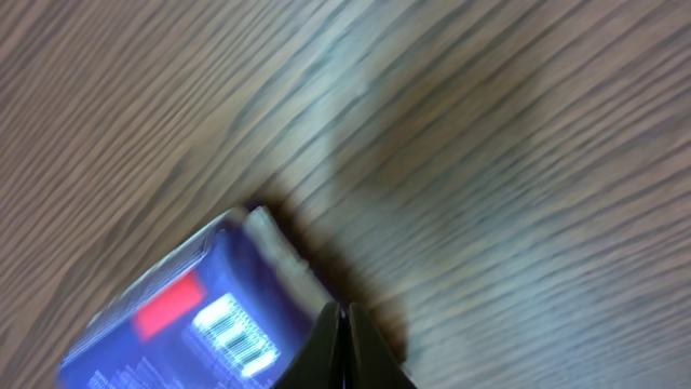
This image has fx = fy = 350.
Question: Should a planner that only sees the right half of the picture be able to grasp the package?
Answer: No

Question: Should a person facing the camera turn left to look at the package?
Answer: No

Question: Going by the picture, should the barcode be shifted left or right to make it more off-centre?
Answer: Left

Question: Turning the picture 90 degrees clockwise into portrait, which half would hold the barcode, the top or bottom?
Answer: Top

